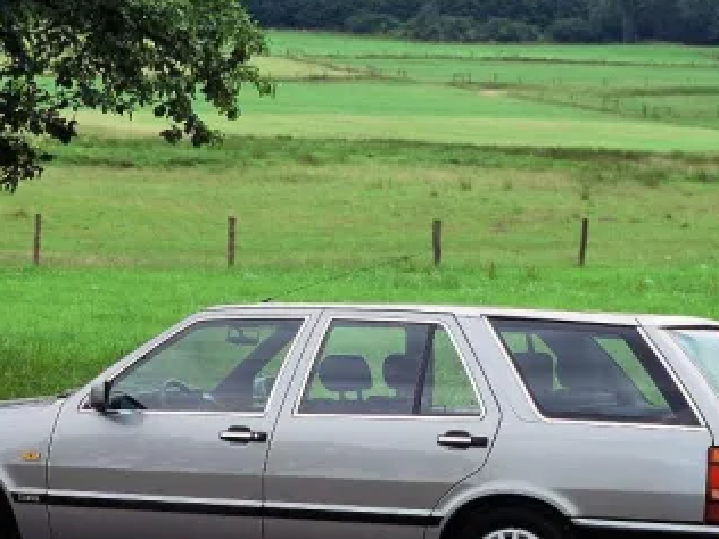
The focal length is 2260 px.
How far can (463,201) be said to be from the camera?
202 ft

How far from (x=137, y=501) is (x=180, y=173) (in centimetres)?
5471

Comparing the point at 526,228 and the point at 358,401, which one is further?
the point at 526,228

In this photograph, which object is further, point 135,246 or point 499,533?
point 135,246

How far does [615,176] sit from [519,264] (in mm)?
24122

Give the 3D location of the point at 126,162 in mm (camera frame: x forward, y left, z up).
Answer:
(68379, 7080, 3241)

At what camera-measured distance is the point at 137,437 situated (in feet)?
39.5

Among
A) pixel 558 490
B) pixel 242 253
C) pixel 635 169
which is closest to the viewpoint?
pixel 558 490

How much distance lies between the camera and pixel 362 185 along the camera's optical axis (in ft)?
211

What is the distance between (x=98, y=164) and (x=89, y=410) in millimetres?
56241

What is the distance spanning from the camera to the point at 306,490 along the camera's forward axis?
11.6 meters

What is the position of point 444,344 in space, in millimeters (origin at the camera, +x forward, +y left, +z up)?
(11751, -439, -386)

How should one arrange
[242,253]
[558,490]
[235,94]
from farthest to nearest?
[242,253], [235,94], [558,490]

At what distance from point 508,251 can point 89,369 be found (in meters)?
29.1

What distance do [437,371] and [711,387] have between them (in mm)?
1374

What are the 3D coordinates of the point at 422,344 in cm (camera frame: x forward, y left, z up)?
(1177, -32, -39)

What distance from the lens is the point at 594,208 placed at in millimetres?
61148

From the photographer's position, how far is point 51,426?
12.3 meters

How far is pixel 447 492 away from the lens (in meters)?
11.4

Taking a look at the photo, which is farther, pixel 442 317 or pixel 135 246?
pixel 135 246

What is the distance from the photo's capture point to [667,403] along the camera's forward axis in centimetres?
1137

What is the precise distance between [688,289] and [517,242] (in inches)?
580

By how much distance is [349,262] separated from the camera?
46147mm
